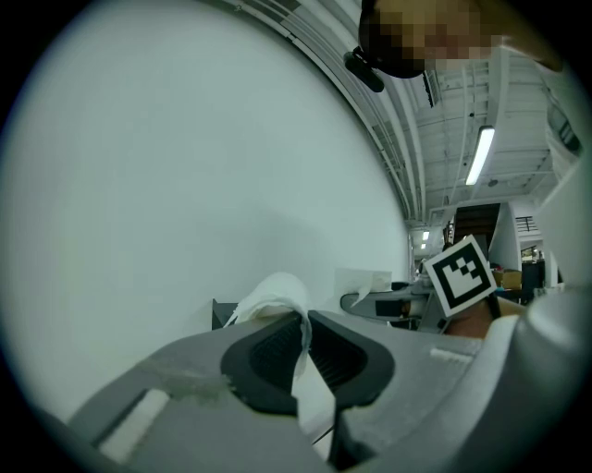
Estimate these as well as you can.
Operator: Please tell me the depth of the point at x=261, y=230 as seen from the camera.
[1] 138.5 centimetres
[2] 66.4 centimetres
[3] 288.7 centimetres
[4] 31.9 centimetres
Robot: 4
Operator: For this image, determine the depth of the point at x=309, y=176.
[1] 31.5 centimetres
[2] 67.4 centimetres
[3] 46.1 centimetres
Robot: 3
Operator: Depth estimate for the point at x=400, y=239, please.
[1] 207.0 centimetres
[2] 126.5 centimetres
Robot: 1
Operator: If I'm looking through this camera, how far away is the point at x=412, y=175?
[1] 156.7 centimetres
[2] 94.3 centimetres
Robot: 1
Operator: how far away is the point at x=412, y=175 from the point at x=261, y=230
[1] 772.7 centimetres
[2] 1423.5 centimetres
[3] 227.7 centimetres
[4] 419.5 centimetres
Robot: 3
